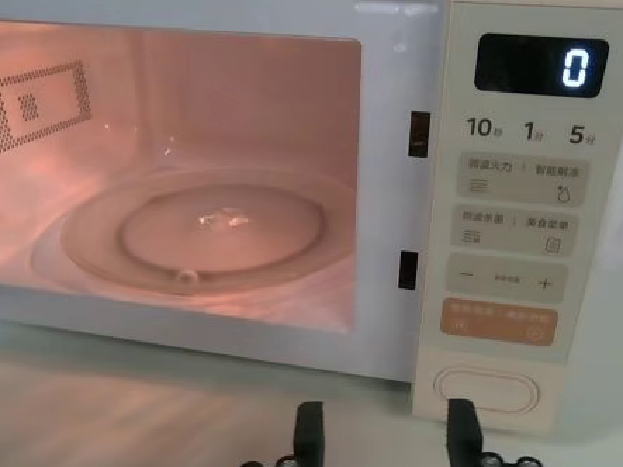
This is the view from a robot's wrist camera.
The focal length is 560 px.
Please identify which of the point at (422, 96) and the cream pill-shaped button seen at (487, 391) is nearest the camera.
I'd say the point at (422, 96).
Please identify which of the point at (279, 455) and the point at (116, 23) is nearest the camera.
I'd say the point at (116, 23).
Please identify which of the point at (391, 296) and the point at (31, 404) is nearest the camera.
I'd say the point at (391, 296).
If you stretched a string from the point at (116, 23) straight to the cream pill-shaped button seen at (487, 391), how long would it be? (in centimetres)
Somewhere around 30.1 centimeters.
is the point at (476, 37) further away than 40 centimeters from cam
no
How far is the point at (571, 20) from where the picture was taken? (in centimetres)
The depth is 23.7 centimeters.
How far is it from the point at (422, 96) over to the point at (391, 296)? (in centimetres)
About 12.0 centimeters.
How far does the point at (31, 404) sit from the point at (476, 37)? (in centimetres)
Approximately 36.8 centimeters.
